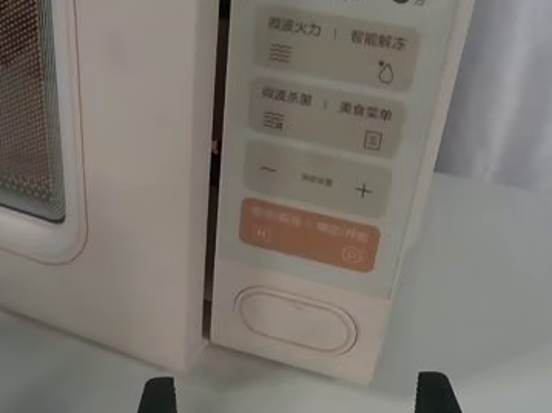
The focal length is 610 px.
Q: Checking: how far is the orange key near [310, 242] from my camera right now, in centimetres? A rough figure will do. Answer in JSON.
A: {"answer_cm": 25}
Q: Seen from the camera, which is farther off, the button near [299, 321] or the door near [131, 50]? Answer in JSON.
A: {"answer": "button"}
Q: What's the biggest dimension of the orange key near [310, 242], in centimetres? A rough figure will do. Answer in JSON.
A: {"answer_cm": 6}
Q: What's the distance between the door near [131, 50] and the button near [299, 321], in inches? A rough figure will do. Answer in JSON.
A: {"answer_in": 5}
